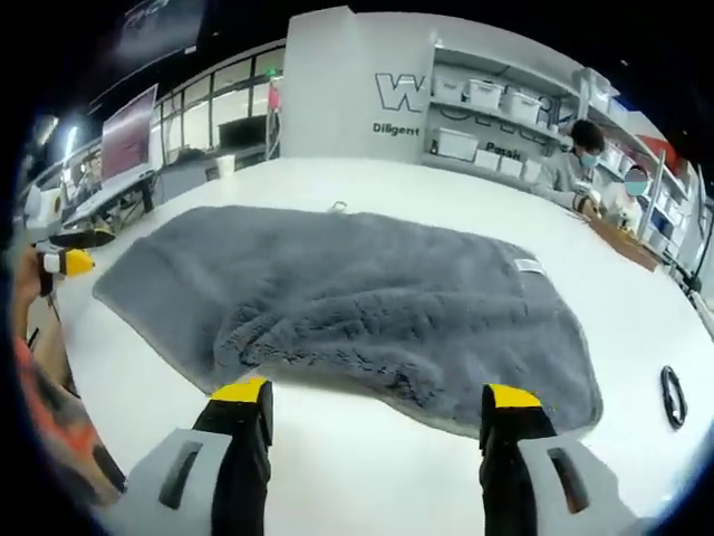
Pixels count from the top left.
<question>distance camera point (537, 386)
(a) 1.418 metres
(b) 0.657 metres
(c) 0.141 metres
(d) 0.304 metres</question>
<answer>c</answer>
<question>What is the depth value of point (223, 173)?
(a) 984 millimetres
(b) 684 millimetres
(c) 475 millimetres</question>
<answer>b</answer>
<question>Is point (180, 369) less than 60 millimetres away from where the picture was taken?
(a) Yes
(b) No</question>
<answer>b</answer>
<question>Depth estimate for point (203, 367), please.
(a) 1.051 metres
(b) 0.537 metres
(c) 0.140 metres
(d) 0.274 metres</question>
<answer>c</answer>
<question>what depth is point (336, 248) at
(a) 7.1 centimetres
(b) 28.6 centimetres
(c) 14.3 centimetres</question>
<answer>b</answer>
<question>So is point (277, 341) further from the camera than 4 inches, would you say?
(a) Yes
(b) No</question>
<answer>a</answer>
